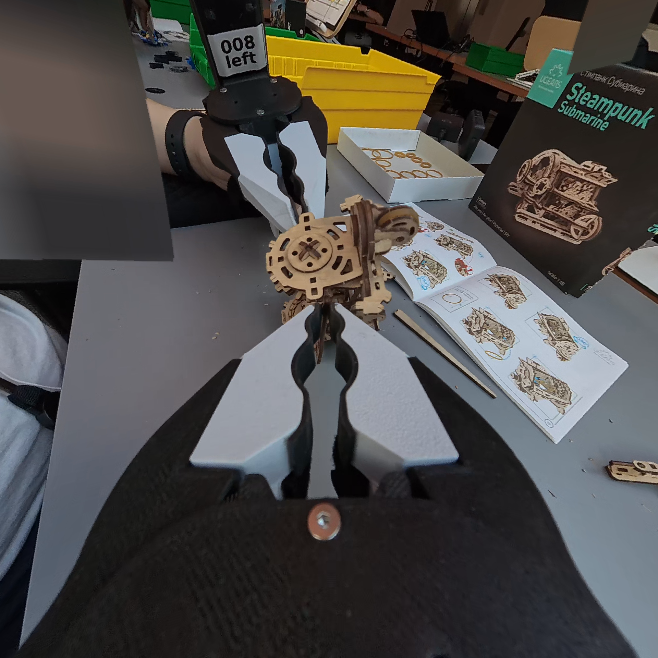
Q1. By what amount is the spot at (179,297) deeper than the spot at (186,374)? I need it in cm. Answer in JSON.
A1. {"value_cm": 4.0}

Q2. By what amount is the spot at (481,271) deeper than the spot at (28,403)? I need it in cm. Answer in JSON.
A2. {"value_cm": 11.1}

Q3. By what amount is the spot at (348,183) deeper than the spot at (532,196)? I need it in cm. Answer in JSON.
A3. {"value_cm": 8.2}

